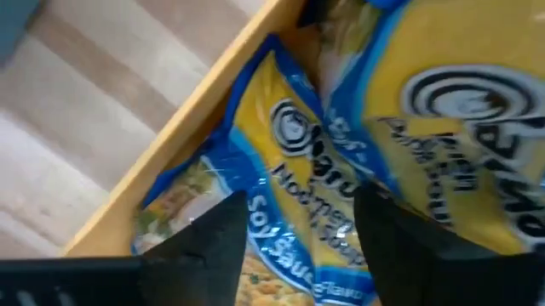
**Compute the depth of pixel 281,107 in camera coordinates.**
3.8 inches

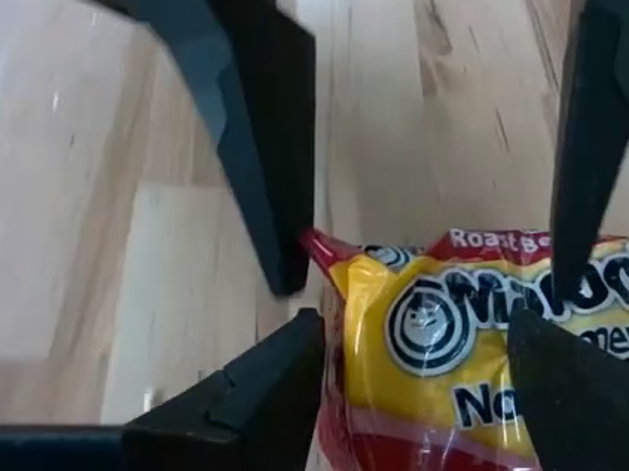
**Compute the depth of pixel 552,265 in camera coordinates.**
3.6 inches

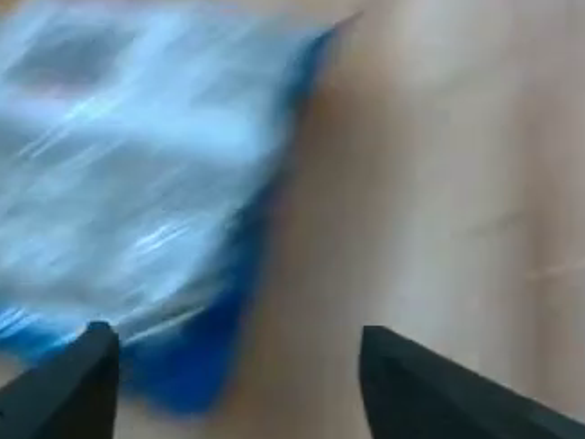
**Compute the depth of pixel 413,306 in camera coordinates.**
6.2 inches

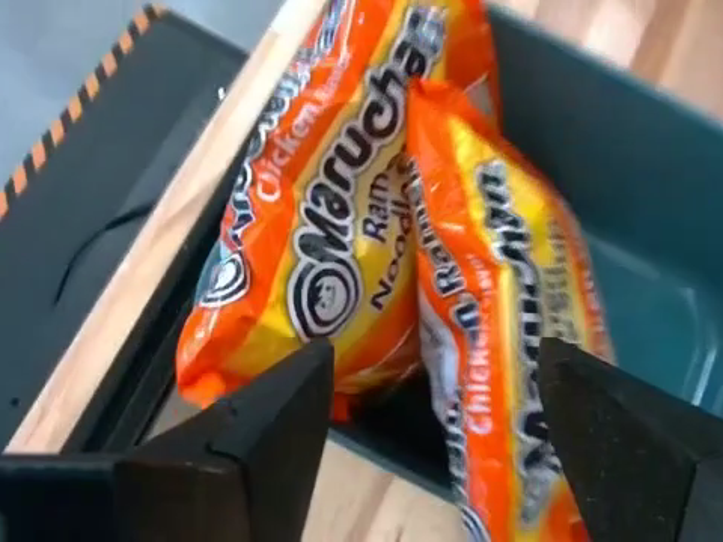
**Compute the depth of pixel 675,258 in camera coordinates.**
8.1 inches

